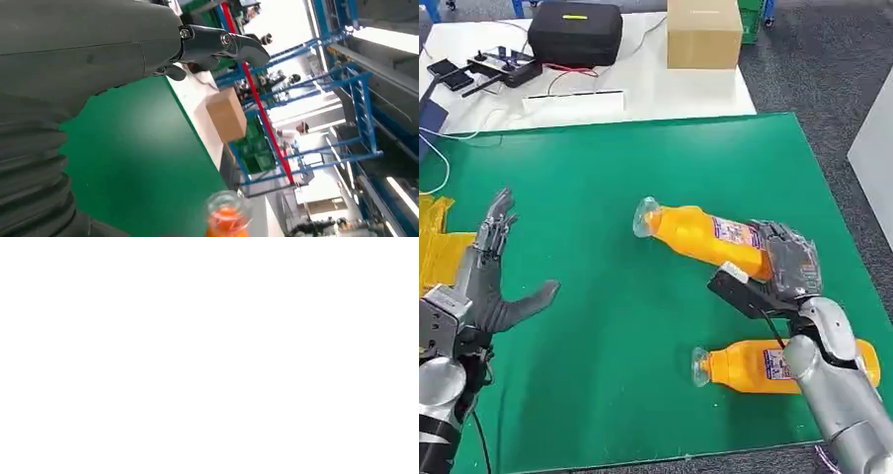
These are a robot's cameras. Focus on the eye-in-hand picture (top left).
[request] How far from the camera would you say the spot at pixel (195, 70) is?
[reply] ~90.2 cm
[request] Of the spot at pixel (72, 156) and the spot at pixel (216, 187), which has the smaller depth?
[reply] The spot at pixel (72, 156)
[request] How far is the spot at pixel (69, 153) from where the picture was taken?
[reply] ~29.5 cm
